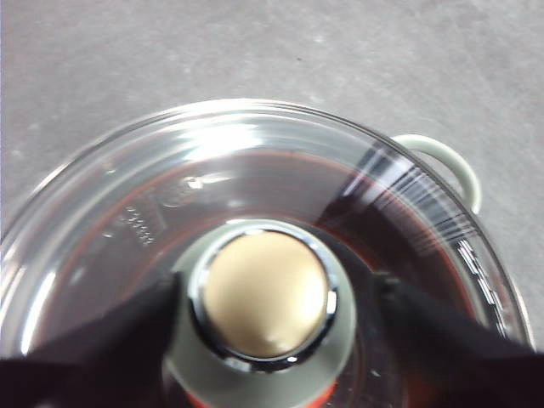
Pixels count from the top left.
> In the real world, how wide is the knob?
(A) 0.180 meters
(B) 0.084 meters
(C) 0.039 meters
C
